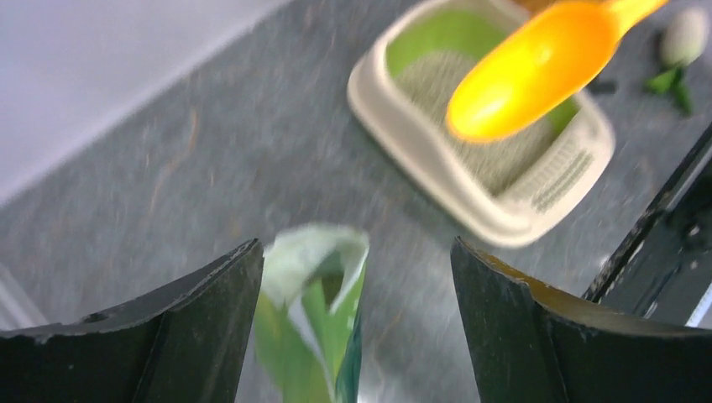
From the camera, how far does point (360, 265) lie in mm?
320

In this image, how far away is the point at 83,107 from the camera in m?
0.526

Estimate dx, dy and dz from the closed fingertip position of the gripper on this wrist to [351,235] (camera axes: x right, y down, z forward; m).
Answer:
(-0.008, 0.011, 0.179)

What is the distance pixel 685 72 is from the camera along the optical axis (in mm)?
676

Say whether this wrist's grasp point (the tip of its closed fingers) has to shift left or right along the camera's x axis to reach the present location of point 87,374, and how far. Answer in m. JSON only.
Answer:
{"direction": "left", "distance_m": 0.040}

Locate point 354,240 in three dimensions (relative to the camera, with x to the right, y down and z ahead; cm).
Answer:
(-0.6, 3.4, 32.7)

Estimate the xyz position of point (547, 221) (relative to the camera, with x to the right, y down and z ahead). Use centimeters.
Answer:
(24.5, 2.5, 47.8)

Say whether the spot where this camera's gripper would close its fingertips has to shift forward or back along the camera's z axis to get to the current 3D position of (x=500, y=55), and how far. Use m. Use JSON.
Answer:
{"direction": "forward", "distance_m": 0.095}

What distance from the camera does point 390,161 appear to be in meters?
0.586

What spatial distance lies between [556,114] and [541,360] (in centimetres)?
59.0

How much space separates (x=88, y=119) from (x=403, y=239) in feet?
1.681

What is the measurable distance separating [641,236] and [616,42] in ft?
1.524

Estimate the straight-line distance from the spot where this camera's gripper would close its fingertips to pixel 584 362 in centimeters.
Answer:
9.6

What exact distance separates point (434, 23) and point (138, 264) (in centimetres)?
58.8

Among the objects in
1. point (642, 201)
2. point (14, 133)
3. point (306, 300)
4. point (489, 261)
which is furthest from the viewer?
point (642, 201)

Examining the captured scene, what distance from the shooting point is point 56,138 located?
531 mm

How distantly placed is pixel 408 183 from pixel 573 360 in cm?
51.5

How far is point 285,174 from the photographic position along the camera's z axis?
56.9cm

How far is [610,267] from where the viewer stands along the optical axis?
1.831 ft

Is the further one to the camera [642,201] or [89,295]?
[642,201]

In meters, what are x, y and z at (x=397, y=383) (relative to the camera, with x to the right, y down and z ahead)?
(0.049, 0.247, 0.492)

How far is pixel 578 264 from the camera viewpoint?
556mm

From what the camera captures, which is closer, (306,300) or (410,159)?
(306,300)

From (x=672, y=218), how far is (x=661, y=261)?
0.078 meters

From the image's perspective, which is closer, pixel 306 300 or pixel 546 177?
pixel 306 300

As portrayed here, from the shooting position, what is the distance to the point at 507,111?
0.255 metres

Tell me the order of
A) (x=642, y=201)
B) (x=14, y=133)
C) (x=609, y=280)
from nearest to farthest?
1. (x=14, y=133)
2. (x=609, y=280)
3. (x=642, y=201)
